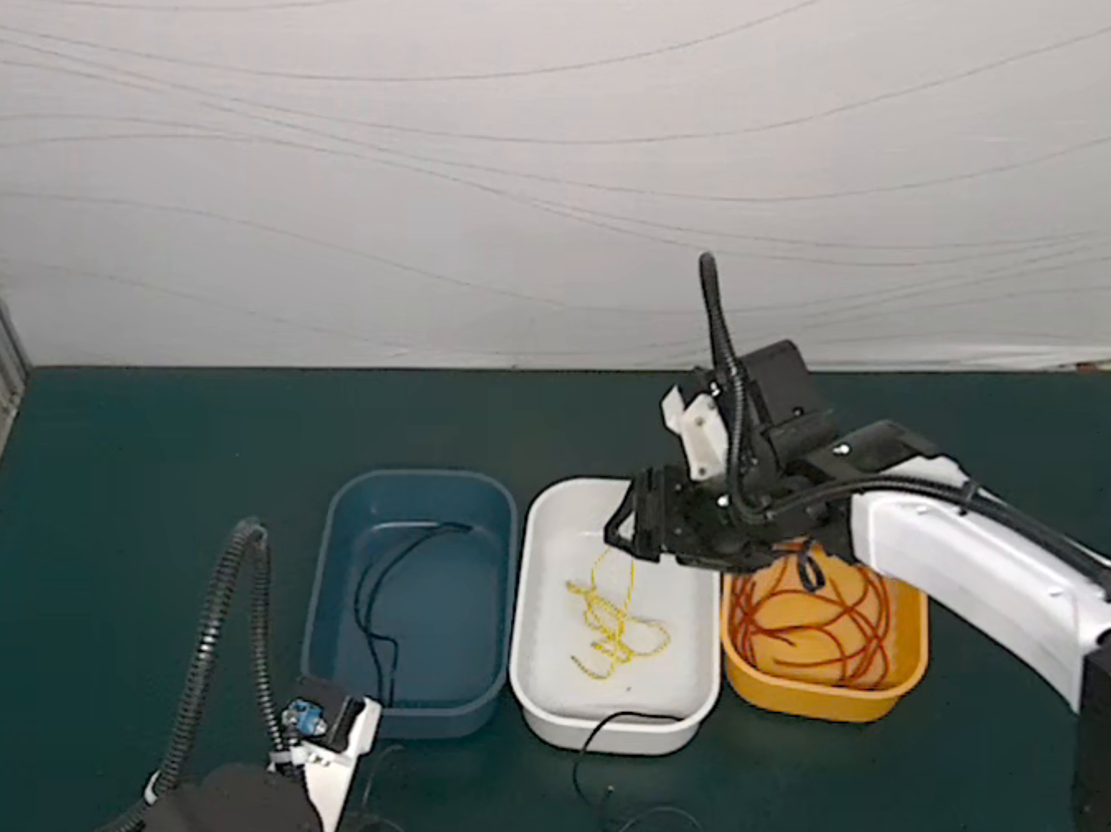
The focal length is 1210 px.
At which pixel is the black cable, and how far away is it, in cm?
(447, 523), 110.0 cm
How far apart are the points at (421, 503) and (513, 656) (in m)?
0.179
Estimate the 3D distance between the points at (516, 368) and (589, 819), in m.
0.525
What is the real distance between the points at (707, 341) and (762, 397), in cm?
5.5
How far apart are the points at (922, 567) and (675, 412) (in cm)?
29.3
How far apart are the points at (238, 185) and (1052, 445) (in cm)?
84.4
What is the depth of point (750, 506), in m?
0.735
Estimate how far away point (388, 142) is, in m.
1.071
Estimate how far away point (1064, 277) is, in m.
1.189
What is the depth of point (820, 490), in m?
0.686
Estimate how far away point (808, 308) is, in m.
1.215
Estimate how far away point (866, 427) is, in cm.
72.9
